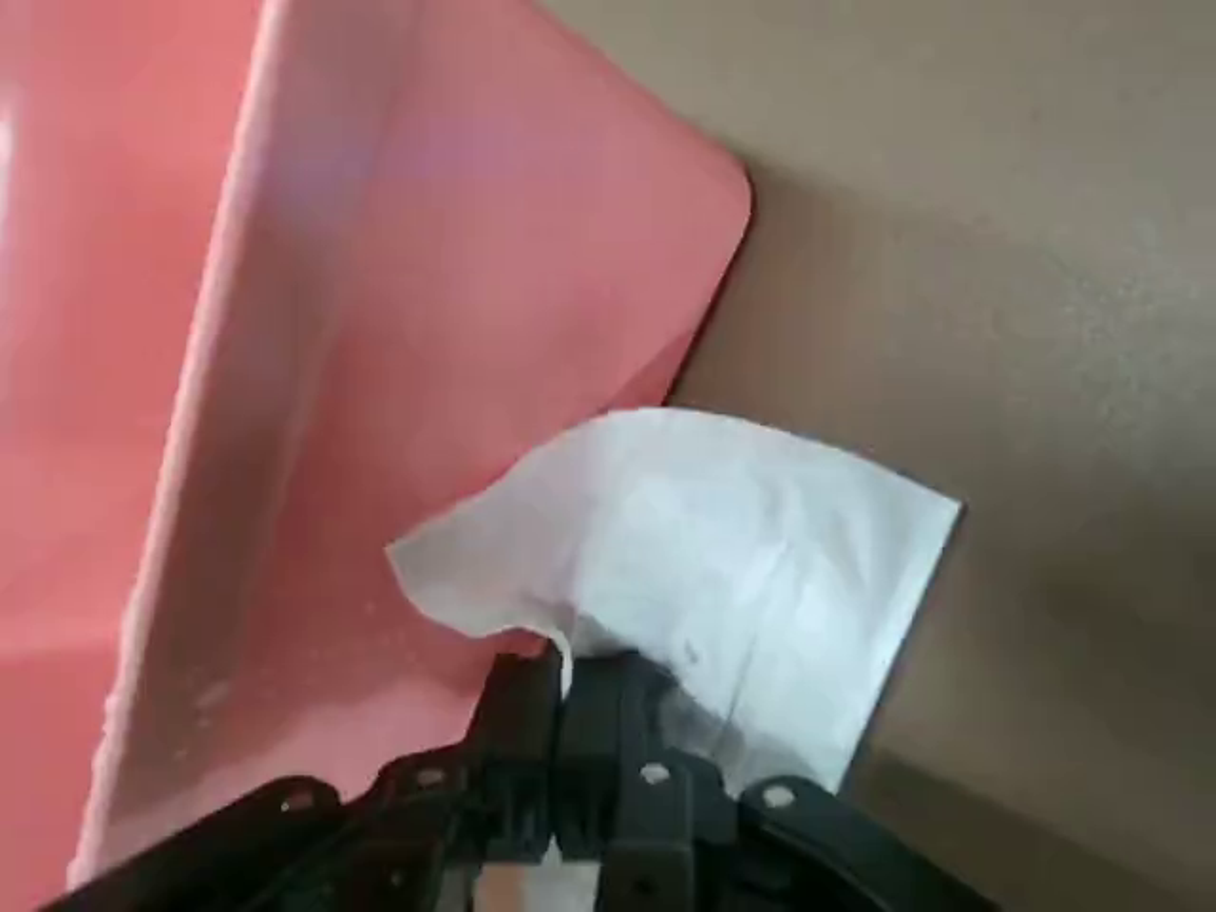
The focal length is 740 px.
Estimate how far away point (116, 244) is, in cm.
27.4
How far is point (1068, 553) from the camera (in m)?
0.12
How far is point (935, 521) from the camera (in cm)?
12.9
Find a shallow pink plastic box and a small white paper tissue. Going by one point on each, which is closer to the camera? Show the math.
Shallow pink plastic box: pixel (335, 251), depth ≈ 9.2 cm
Small white paper tissue: pixel (753, 555), depth ≈ 14.7 cm
Depths: 9.2 < 14.7
Closer to the camera: shallow pink plastic box
